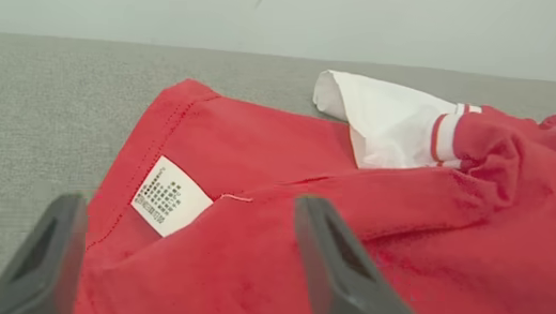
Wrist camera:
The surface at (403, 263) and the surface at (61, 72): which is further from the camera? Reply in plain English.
Of the pair the surface at (403, 263) and the surface at (61, 72), the one farther out is the surface at (61, 72).
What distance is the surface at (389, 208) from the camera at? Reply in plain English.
In this image, the depth of the surface at (389, 208) is roughly 23.0cm.
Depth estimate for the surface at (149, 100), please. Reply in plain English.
Along the camera's viewing axis, the surface at (149, 100) is 33.1cm out.
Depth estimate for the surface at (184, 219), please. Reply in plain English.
The depth of the surface at (184, 219) is 20.9cm.
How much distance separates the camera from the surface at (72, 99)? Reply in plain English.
From the lens, the surface at (72, 99) is about 31.1cm away.
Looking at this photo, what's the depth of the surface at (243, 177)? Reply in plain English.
The distance from the camera to the surface at (243, 177) is 25.2cm.
